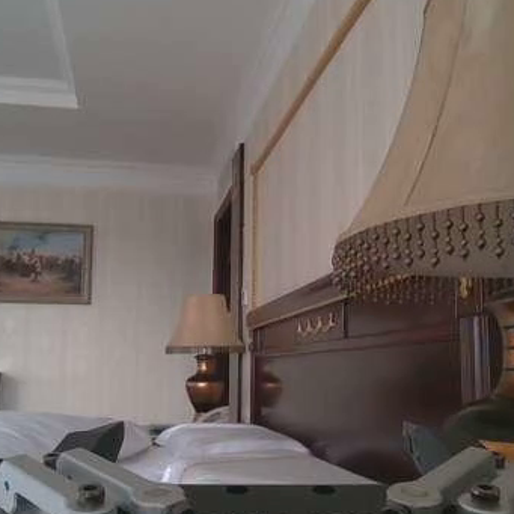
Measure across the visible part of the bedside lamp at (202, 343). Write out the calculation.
Physical span ≈ 55.9 cm
Edges: (185, 301), (224, 396)
Span in pixels = √((224 − 185)² + (396 − 301)²) = 103 px
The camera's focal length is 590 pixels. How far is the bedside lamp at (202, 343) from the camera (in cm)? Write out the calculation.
Distance = focal length × physical span / span in pixels = 590 × 55.9 / 103 = 320.2 cm
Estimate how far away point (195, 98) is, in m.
3.511
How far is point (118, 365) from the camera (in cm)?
442.7
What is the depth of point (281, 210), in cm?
260.6
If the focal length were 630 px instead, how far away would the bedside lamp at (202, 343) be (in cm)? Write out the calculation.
Distance = focal length × physical span / span in pixels = 630 × 55.9 / 103 = 341.9 cm
